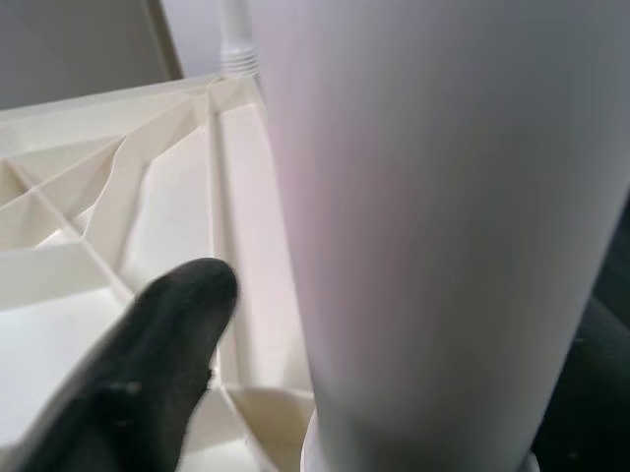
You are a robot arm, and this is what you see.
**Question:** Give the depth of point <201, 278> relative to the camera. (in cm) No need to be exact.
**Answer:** 8

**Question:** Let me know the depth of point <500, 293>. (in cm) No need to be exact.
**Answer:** 4

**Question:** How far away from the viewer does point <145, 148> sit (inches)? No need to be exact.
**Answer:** 12

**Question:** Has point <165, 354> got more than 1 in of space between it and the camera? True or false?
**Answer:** true

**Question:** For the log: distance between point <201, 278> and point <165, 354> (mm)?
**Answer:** 18

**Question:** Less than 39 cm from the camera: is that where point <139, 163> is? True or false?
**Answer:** true

